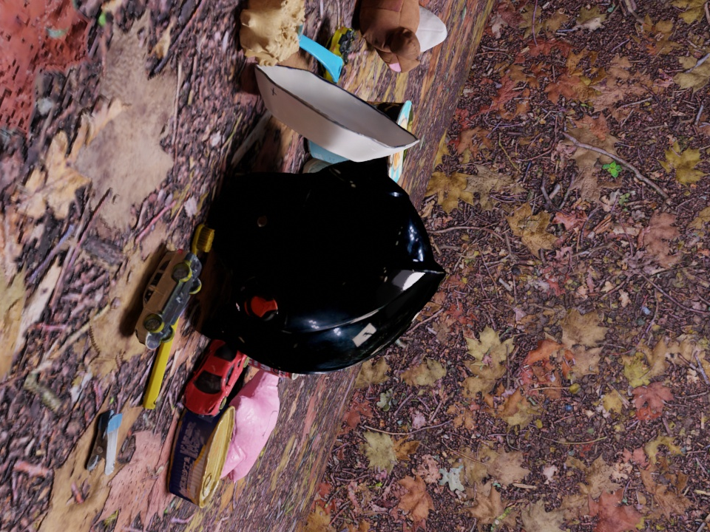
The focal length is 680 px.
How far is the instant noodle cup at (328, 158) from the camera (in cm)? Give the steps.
Opposite edges: (306, 150), (404, 150)
Physical span ~ 13.0 cm
Span in the image = 404 - 306 = 98 px
Distance = focal length * physical span / span in the image = 680 * 13.0 / 98 = 90.2 cm
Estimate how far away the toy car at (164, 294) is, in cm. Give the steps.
Opposite edges: (193, 253), (138, 340)
Physical span ~ 9.0 cm
Span in the image = sqrt((193 - 138)**2 + (340 - 253)**2) = 103 px
Distance = focal length * physical span / span in the image = 680 * 9.0 / 103 = 59.4 cm
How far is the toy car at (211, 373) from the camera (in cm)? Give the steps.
Opposite edges: (232, 348), (194, 413)
Physical span ~ 8.8 cm
Span in the image = sqrt((232 - 194)**2 + (413 - 348)**2) = 75 px
Distance = focal length * physical span / span in the image = 680 * 8.8 / 75 = 79.8 cm
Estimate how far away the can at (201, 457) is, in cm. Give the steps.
Opposite edges: (229, 406), (201, 506)
Physical span ~ 12.8 cm
Span in the image = sqrt((229 - 201)**2 + (506 - 406)**2) = 104 px
Distance = focal length * physical span / span in the image = 680 * 12.8 / 104 = 83.7 cm
